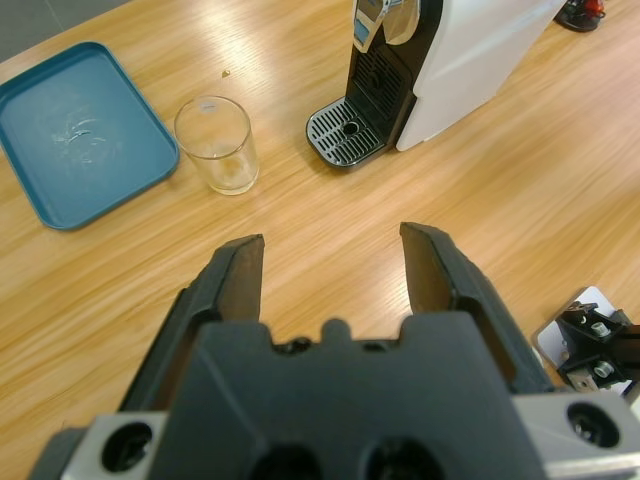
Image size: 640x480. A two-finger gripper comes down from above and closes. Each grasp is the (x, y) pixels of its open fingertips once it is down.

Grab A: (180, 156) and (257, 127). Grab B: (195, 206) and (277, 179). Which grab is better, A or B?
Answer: A

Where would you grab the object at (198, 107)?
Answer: [[177, 154], [258, 125]]

